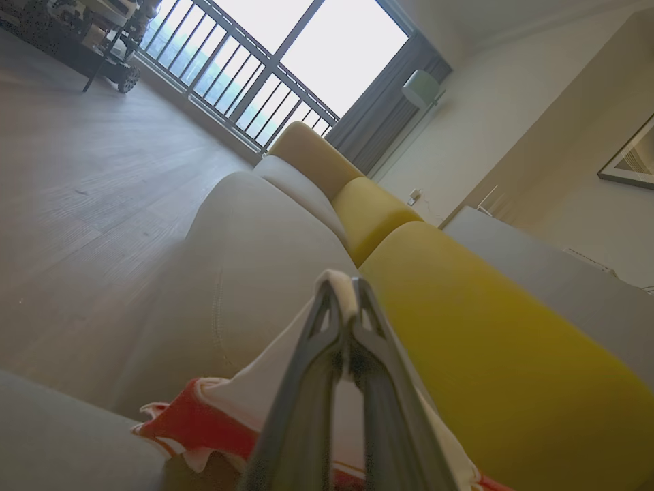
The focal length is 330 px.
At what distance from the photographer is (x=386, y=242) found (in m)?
1.55

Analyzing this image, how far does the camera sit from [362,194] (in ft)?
7.30

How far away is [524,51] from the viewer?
7.724 ft

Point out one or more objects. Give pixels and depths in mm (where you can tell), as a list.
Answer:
- yellow backrest [505,354]: 719 mm
- red garment [193,423]

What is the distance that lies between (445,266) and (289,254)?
1.863 ft

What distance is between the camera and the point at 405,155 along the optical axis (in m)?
3.03

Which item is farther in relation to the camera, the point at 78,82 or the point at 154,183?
the point at 78,82

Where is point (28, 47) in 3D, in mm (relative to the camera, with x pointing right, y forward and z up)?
(-1626, 1830, 1080)

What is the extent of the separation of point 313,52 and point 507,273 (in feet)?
10.55

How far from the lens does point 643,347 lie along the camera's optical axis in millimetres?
768

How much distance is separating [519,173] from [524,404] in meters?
1.58

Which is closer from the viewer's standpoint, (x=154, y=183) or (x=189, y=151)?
(x=154, y=183)

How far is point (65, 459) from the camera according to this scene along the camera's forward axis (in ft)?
0.63

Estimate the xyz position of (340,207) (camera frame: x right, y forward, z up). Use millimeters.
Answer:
(98, 2408, 271)

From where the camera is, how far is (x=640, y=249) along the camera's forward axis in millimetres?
1172

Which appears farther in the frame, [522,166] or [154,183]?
[522,166]

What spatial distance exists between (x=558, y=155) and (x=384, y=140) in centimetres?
200.1

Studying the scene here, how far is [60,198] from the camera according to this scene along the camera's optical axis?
1.03 metres
